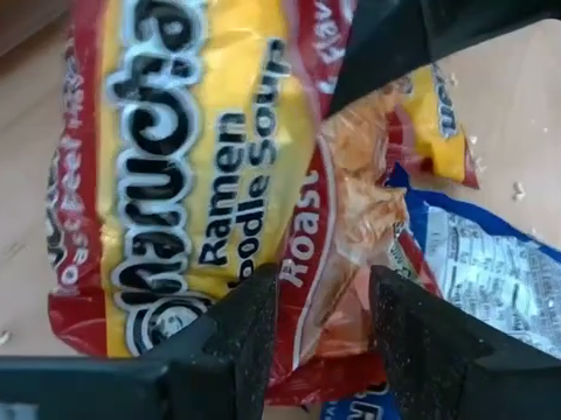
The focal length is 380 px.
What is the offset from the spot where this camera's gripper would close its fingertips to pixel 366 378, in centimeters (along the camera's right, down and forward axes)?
(1.3, 2.9, 0.0)

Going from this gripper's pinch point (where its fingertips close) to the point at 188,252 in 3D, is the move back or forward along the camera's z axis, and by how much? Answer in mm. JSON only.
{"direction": "back", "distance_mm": 25}

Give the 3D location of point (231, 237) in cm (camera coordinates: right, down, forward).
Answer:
(-1.1, 0.6, 8.7)

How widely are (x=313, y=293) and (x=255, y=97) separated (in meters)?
0.049

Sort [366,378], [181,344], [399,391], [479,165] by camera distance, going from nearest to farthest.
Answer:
[181,344] → [399,391] → [366,378] → [479,165]

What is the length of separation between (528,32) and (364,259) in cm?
22.2

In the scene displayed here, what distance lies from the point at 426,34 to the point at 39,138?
0.381 feet

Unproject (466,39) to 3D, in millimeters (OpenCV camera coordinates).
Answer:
(48, -44, 96)

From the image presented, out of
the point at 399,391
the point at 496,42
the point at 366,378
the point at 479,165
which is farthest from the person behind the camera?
the point at 496,42

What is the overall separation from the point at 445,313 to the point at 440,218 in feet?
0.220

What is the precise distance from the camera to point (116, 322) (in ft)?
0.288

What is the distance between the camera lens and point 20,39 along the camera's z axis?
12.9cm

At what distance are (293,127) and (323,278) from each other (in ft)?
0.125

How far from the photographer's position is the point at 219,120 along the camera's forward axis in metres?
0.078

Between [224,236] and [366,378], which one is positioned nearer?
[224,236]

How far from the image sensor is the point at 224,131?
0.259 ft

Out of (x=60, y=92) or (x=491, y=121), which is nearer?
(x=60, y=92)

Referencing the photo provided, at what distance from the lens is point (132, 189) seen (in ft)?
0.262

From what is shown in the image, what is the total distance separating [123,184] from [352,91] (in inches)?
2.29

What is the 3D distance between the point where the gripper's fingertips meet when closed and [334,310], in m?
0.013

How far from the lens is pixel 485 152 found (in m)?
0.177

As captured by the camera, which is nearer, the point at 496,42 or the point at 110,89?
the point at 110,89

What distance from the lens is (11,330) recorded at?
99 millimetres

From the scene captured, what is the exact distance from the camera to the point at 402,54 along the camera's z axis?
0.307 ft

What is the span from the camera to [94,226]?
8.2cm

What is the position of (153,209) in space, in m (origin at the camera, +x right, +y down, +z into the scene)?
(-0.027, 0.000, 0.081)

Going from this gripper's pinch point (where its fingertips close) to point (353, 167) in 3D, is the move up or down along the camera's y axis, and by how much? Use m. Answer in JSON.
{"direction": "up", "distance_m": 0.031}
